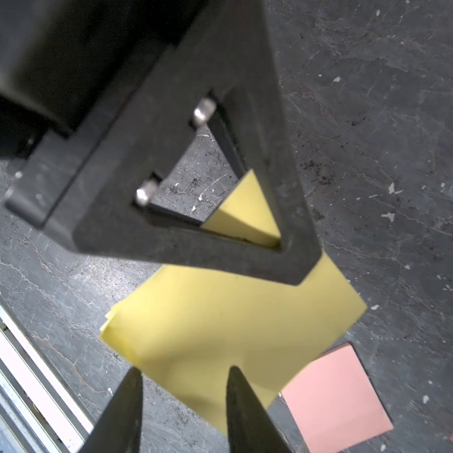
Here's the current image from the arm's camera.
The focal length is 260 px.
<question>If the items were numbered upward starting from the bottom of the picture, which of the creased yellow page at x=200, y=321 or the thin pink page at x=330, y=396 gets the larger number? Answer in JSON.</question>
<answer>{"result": "the creased yellow page"}</answer>
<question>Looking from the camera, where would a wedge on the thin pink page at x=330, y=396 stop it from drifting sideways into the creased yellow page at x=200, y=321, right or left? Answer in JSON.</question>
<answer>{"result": "left"}</answer>
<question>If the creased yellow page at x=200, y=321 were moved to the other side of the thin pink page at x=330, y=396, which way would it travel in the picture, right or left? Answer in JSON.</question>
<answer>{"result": "right"}</answer>
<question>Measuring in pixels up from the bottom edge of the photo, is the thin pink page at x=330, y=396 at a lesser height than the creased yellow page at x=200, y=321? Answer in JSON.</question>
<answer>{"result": "yes"}</answer>
